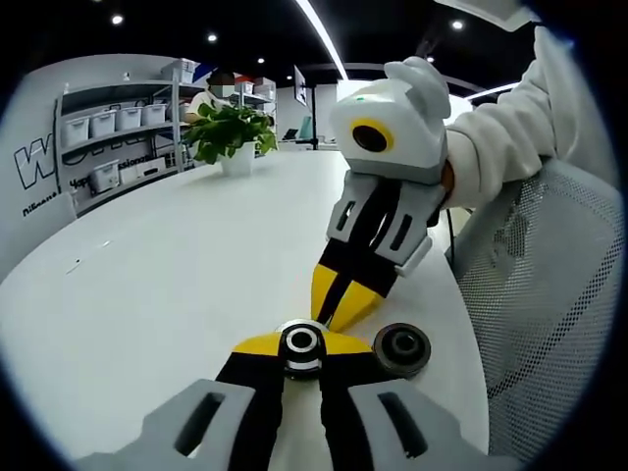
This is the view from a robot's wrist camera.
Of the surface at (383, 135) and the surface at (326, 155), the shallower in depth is the surface at (383, 135).
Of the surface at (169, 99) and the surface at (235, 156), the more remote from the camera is the surface at (169, 99).
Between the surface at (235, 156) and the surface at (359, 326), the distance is 73.4 centimetres.
